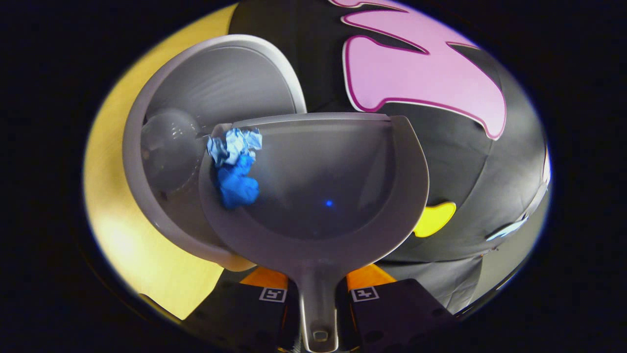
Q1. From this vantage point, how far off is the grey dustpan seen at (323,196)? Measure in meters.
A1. 0.145 meters

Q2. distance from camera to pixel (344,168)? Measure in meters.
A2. 0.146 meters

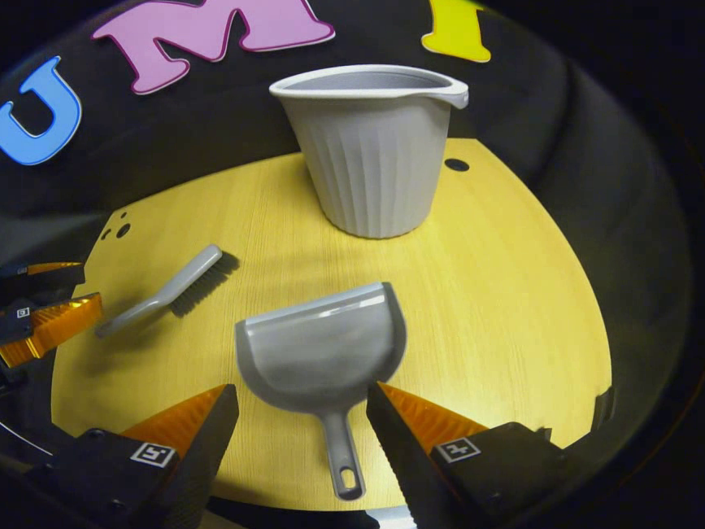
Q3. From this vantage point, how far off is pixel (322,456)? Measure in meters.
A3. 0.213 meters

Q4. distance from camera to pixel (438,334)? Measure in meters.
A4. 0.300 meters

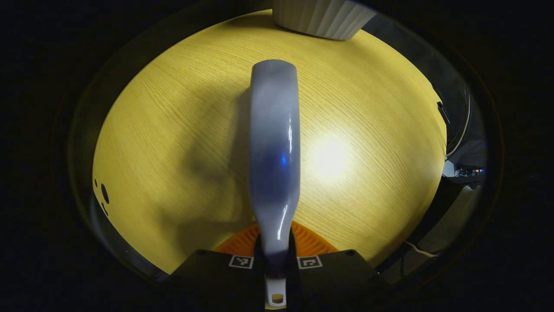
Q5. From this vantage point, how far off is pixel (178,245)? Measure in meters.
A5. 0.149 meters

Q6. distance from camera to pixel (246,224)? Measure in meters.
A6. 0.150 meters

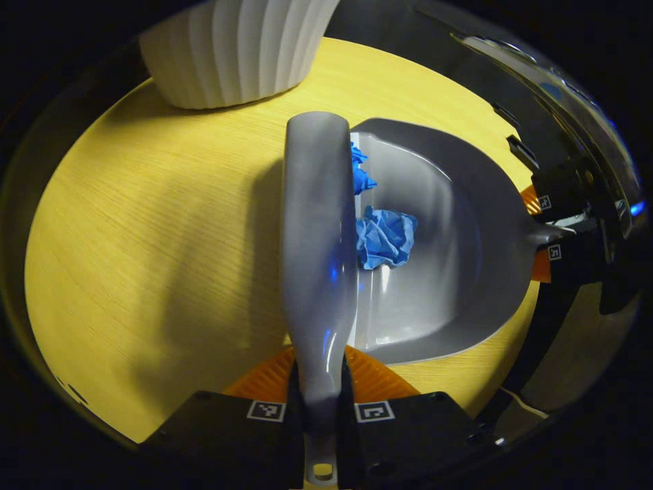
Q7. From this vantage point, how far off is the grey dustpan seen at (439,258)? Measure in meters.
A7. 0.167 meters

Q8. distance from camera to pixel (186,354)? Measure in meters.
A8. 0.132 meters

